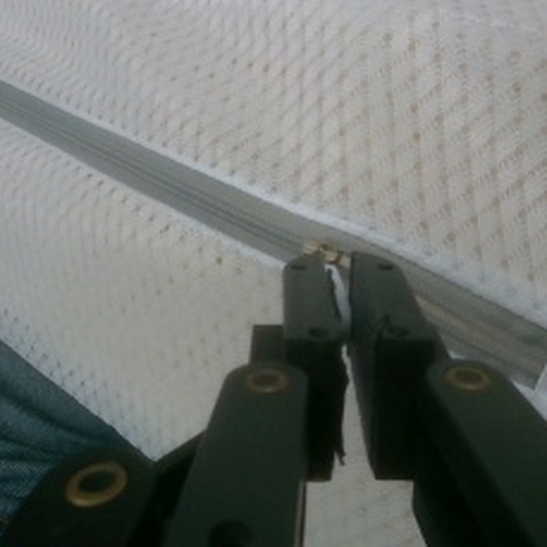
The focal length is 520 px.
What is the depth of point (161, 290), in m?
0.191
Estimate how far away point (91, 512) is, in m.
0.051
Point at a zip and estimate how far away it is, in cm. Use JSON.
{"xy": [490, 335], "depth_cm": 14.4}
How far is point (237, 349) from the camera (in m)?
0.178
